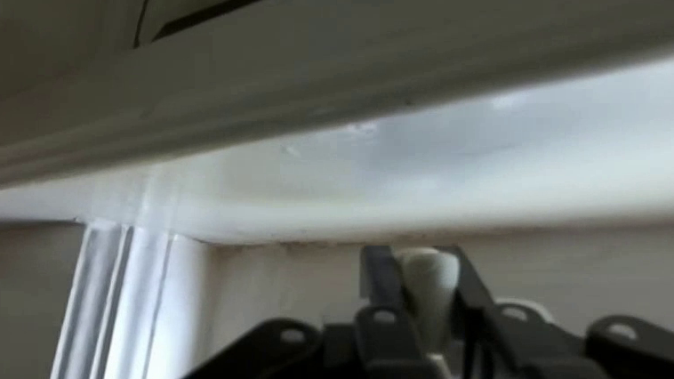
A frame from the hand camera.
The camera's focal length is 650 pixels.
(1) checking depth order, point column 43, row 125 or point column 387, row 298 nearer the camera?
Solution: Point column 387, row 298, by the look of it.
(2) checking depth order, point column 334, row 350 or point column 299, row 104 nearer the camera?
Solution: Point column 334, row 350, by the look of it.
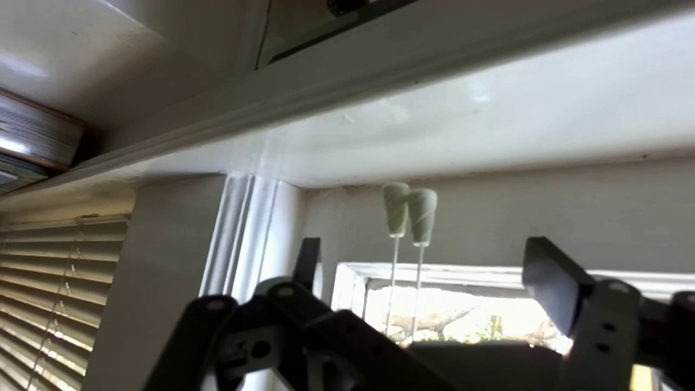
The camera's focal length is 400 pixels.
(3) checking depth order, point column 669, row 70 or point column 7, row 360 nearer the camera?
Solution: Point column 669, row 70, by the look of it.
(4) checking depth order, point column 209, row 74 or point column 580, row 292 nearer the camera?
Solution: Point column 580, row 292, by the look of it.
